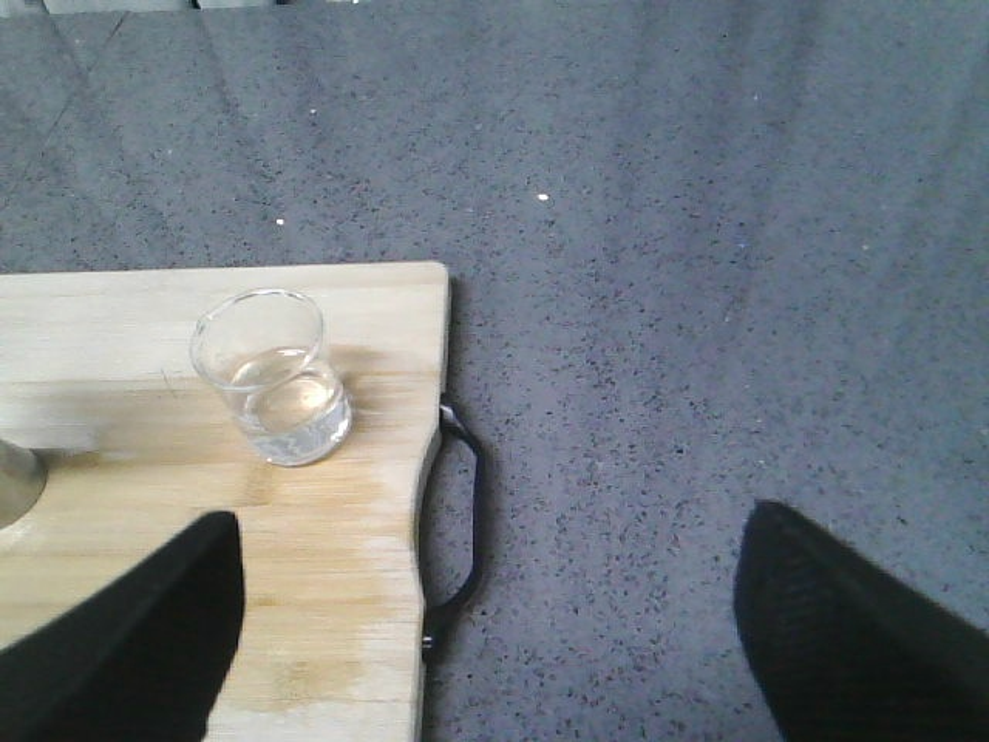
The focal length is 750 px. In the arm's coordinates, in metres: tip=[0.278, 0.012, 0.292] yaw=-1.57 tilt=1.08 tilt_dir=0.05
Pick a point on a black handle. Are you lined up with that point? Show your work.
Black handle: at (441, 617)
Going straight down, the gripper lands: below the image
Gap right in the image: about -0.039 m
Gap up in the image: about 0.058 m
Image right, in the arm's axes = (cos(yaw), sin(yaw)) = (cos(-1.57), sin(-1.57)) = (0.001, -1.000)
Image up, in the arm's axes = (-sin(yaw), cos(yaw)) = (1.000, 0.001)
Move = gap right * image right + gap up * image up = -0.039 * (0.001, -1.000) + 0.058 * (1.000, 0.001) = (0.058, 0.039) m
Target = tip + move = (0.278, 0.012) + (0.058, 0.039) = (0.336, 0.051) m
Length of the move = sqrt(0.058^2 + 0.039^2) = 0.070 m
Lined up (within 0.02 m)? 0.070 >= 0.02, so no
